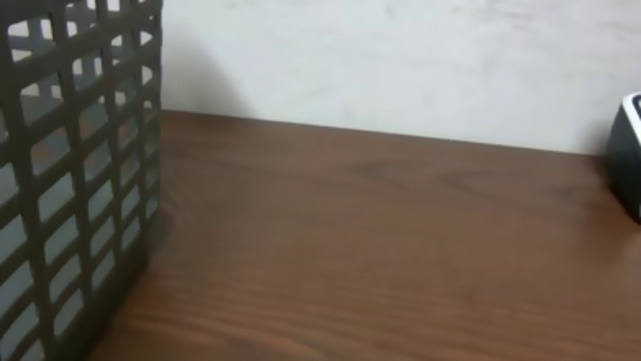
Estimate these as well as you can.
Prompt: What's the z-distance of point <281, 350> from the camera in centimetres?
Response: Roughly 31.5 centimetres

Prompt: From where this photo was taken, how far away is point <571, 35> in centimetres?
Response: Roughly 55.3 centimetres

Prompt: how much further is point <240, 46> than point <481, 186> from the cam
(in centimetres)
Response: Roughly 9.9 centimetres

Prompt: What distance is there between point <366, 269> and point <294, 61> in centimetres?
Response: Roughly 30.3 centimetres

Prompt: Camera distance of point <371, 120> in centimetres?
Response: Roughly 62.8 centimetres

